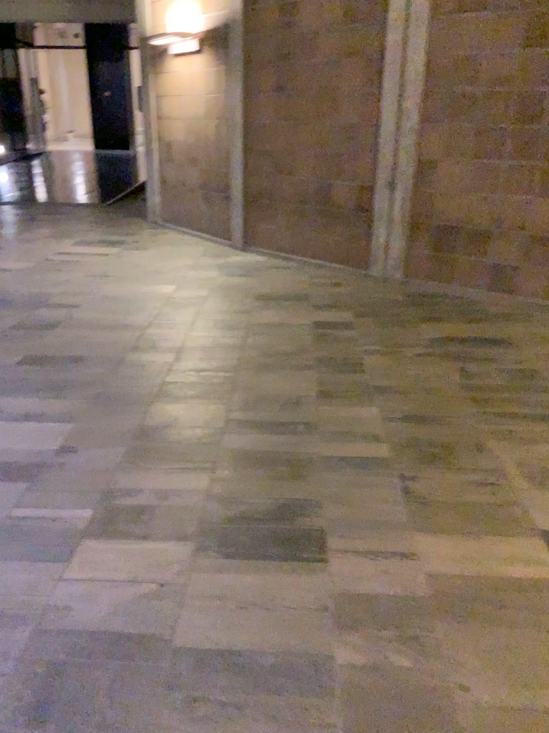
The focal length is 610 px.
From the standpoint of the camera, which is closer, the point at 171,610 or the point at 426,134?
the point at 171,610

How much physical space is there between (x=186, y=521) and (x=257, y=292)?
293 centimetres

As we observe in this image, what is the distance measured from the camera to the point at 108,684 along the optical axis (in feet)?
5.11

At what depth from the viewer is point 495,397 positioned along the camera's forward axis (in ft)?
10.5

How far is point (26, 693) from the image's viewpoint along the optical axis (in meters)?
1.52

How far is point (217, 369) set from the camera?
3506mm

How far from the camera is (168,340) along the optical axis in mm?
3906

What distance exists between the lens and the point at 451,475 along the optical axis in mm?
2506

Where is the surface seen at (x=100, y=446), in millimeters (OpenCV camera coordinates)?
(-762, 388, 2676)

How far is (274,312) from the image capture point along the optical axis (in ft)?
14.8

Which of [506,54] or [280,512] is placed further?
[506,54]

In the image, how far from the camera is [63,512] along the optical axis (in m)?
2.22

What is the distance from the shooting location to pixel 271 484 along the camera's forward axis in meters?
2.44

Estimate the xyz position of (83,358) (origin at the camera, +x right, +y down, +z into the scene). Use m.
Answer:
(-1.15, 0.00, 3.66)

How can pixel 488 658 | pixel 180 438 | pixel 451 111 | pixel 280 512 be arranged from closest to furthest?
1. pixel 488 658
2. pixel 280 512
3. pixel 180 438
4. pixel 451 111

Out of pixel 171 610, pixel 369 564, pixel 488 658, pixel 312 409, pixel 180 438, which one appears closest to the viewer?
pixel 488 658

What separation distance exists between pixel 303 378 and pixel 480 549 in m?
1.56

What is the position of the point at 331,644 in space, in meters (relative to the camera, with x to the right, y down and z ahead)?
(0.16, 0.79, 1.69)

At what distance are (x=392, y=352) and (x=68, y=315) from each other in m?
2.31

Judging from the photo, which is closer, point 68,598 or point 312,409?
point 68,598

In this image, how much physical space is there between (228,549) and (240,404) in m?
1.13

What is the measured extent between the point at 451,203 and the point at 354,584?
3782 millimetres

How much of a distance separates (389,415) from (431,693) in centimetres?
158
